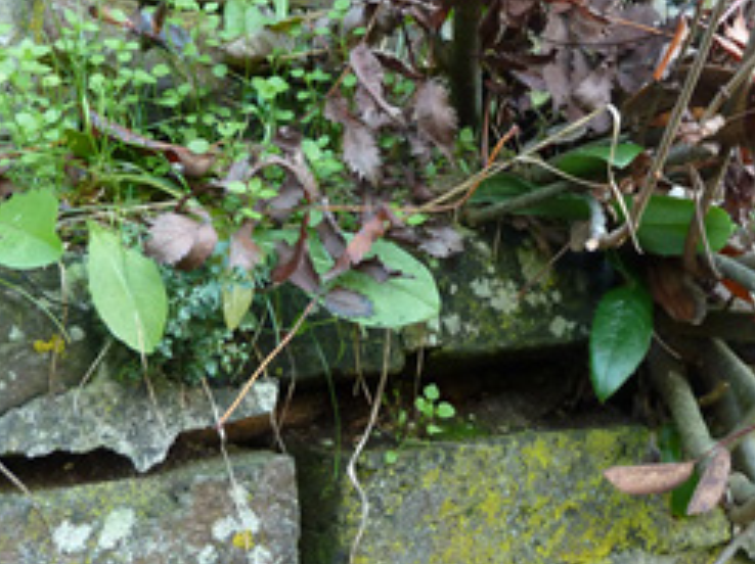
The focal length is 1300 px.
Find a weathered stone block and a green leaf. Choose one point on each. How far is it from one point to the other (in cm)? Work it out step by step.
Weathered stone block: at (477, 516), depth ≈ 68.1 cm
Green leaf: at (127, 289), depth ≈ 56.3 cm
Offset across the image ≈ 19.8 cm
Depth offset = 68.1 − 56.3 = 11.8 cm
Distance = √(offset across the image² + depth offset²) = √(19.8² + 11.8²) = 23.0 cm
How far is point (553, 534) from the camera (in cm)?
70.9
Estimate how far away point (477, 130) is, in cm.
70.9
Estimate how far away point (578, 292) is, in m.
0.732
